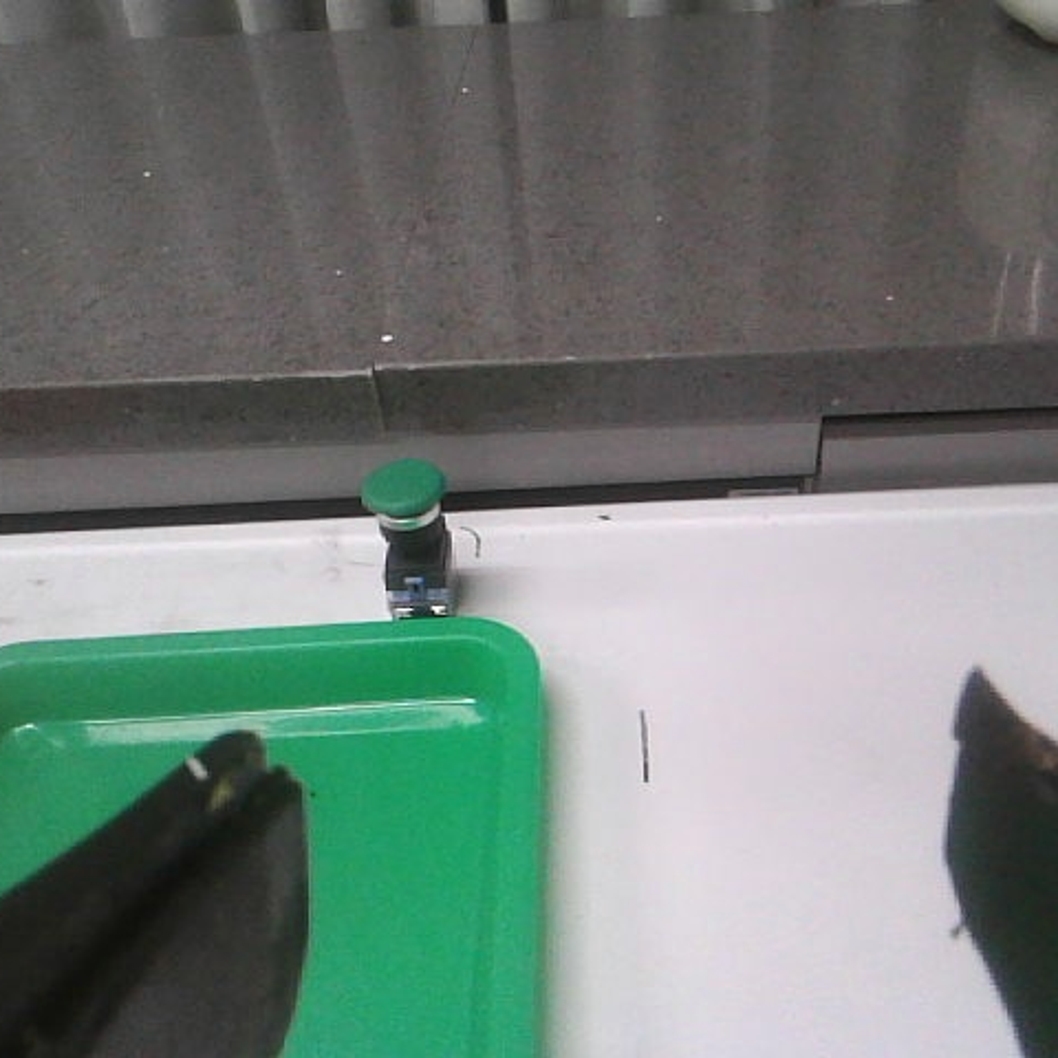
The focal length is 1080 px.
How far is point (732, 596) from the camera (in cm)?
53.3
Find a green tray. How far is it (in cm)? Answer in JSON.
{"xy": [408, 721], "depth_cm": 47.6}
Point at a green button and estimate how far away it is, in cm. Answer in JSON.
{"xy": [408, 486], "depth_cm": 49.0}
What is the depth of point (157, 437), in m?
0.551
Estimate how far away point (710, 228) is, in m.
0.649
